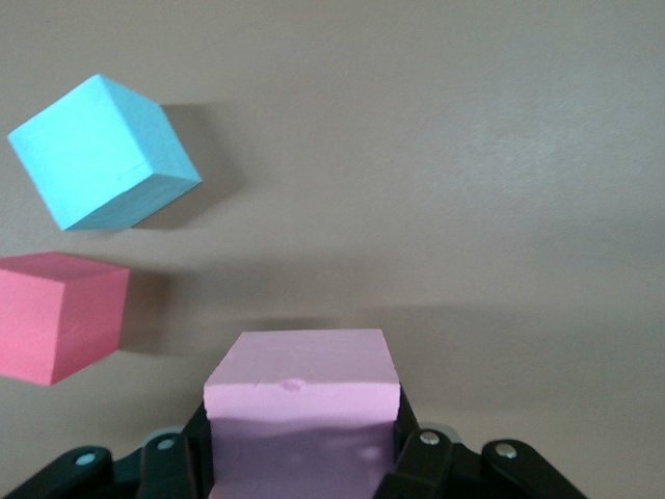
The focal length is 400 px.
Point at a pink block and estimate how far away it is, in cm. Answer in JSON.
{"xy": [303, 402], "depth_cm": 12.2}
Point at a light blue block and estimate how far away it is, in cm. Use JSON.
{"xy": [102, 155], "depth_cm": 20.6}
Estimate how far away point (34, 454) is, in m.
0.29
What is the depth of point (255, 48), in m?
0.25
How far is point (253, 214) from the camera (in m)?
0.26
